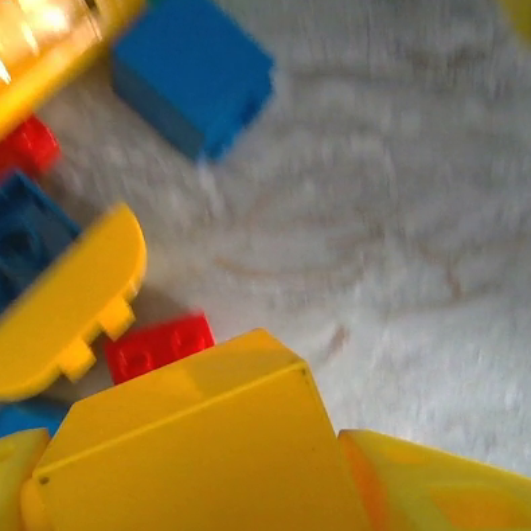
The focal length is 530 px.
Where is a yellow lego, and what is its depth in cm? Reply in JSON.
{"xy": [195, 429], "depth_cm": 7.0}
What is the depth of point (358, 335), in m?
0.182
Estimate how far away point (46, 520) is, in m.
0.075
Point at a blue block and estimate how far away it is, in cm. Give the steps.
Pixel: (190, 67)
Opposite edges: (136, 21), (248, 124)
Size in pixels = √((248 - 136)² + (124 - 21)²) = 152 px
Actual size ≈ 4.4 cm
Depth = focal length · actual size / size in pixels = 530 · 4.4 / 152 = 15.3 cm
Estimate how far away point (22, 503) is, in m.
0.073
